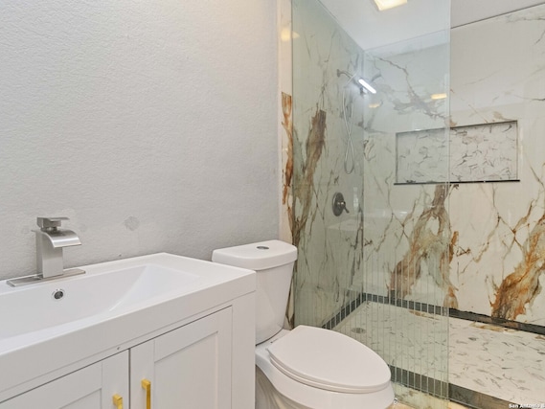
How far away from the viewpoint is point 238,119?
151 cm

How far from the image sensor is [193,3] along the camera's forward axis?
4.22 feet

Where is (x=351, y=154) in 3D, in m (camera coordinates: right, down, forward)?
(0.55, -0.34, 2.06)

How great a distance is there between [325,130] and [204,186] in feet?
3.39

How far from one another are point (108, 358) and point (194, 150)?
0.88m

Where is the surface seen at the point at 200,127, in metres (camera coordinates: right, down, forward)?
(-0.31, -0.33, 1.32)

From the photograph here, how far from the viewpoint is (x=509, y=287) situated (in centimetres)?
233

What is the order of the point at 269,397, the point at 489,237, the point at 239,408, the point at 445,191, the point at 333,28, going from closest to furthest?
the point at 239,408
the point at 269,397
the point at 445,191
the point at 333,28
the point at 489,237

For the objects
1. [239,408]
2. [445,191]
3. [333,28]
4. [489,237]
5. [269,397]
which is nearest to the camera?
[239,408]

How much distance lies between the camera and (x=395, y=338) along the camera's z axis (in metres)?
1.69

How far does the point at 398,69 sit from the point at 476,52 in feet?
4.02

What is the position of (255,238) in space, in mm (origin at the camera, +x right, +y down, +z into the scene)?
(-90, 185, 1620)

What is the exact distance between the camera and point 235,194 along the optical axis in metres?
1.50

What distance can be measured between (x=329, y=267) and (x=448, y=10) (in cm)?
166

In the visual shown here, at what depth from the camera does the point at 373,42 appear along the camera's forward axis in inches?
75.4

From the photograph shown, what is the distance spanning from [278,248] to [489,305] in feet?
6.91

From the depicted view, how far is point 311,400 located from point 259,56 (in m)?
1.60

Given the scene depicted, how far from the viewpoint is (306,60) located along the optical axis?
1.91 meters

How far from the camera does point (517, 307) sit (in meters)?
2.29

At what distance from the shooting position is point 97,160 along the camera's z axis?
1008 mm

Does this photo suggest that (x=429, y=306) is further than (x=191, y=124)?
Yes

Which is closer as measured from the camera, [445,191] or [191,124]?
[191,124]

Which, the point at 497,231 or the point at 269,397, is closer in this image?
the point at 269,397
